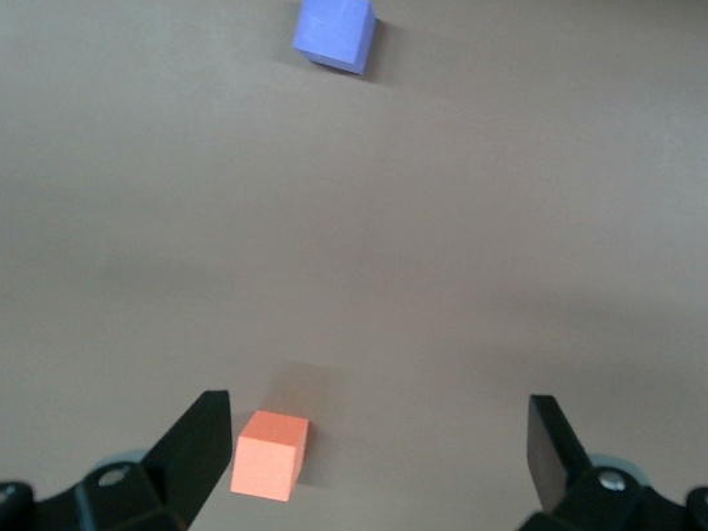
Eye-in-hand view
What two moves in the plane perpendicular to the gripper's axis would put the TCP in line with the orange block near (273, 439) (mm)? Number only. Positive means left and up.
[138, -213]

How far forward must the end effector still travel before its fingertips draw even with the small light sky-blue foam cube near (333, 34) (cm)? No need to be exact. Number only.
33

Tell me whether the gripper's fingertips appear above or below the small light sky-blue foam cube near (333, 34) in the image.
below

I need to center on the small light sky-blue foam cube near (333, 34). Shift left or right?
left

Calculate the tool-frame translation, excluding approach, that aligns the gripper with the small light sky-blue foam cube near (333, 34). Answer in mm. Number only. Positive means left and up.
[63, 195]

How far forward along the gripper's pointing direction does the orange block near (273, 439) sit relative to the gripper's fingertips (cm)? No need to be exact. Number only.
35

